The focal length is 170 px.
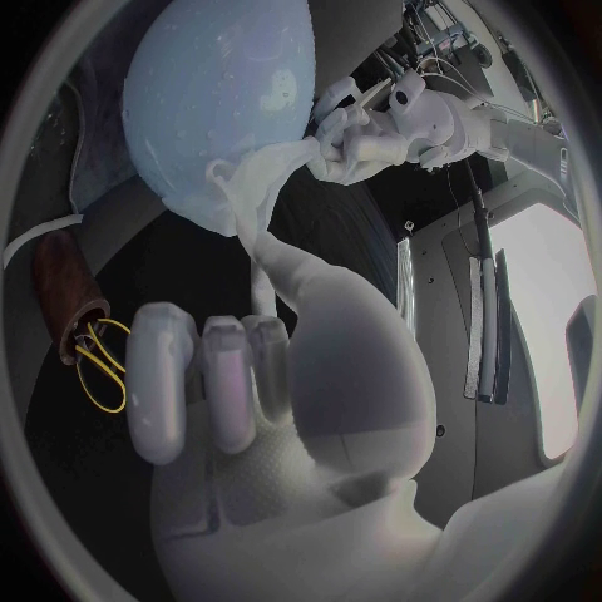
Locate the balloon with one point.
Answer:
(220,94)

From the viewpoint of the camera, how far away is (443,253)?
174.2cm

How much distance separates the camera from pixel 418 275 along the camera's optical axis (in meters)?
1.958

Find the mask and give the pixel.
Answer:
[270,176]

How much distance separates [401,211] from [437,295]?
1.411 metres

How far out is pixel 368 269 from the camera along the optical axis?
1.555 metres

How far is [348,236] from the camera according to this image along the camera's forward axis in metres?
1.398

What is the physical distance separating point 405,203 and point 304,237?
2.369 meters

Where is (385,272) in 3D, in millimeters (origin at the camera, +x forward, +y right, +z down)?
(1885, 1100, -271)

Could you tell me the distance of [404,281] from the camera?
2.085 metres

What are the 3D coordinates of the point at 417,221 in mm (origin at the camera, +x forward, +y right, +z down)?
(2324, 2070, -1084)

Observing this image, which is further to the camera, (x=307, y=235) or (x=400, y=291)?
(x=400, y=291)

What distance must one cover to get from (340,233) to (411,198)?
1.955 meters

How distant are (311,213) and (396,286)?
1.658m

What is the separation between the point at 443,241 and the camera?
1824 millimetres

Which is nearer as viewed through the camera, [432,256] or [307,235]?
[307,235]

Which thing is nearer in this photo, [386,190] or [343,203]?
[343,203]

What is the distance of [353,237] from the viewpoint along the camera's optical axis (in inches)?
57.56

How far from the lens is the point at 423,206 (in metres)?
2.139
